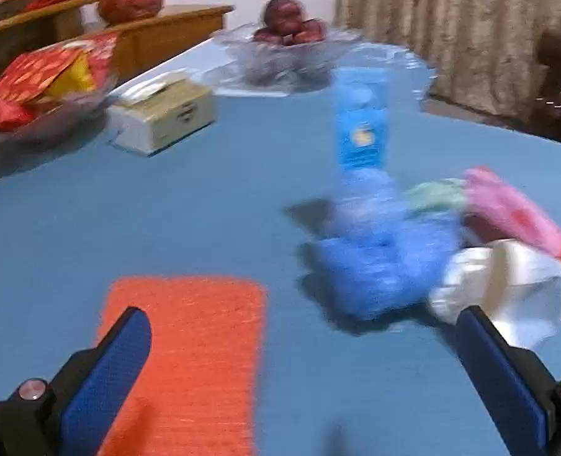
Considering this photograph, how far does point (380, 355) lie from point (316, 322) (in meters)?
0.047

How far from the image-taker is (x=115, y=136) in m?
0.455

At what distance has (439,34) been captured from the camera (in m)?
1.902

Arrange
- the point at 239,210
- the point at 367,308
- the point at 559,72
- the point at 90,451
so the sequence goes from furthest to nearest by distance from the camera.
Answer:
the point at 559,72 → the point at 239,210 → the point at 367,308 → the point at 90,451

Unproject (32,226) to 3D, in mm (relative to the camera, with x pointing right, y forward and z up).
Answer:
(-254, 332, -1)

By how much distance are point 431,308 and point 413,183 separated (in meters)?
0.177

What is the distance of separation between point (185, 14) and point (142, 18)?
16.1 cm

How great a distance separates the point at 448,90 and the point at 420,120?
74.87 inches

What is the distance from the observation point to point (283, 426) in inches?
7.34

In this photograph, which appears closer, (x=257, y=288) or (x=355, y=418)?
(x=355, y=418)

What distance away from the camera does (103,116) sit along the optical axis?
0.554 m

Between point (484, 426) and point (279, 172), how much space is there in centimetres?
30.4

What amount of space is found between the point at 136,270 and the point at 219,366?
4.90 inches

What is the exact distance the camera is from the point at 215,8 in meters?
1.272

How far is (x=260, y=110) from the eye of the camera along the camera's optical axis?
0.524 m

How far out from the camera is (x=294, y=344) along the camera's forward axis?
0.230m

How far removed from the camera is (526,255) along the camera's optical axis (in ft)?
0.597

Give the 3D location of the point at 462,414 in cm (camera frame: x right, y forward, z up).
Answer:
(10.2, 18.2, -10.9)

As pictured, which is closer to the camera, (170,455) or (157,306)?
(170,455)

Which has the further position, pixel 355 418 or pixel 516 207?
pixel 516 207

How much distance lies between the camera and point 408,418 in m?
0.185

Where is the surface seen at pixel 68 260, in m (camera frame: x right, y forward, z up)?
(-0.184, 0.294, -0.030)

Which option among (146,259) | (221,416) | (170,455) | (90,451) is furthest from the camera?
(146,259)
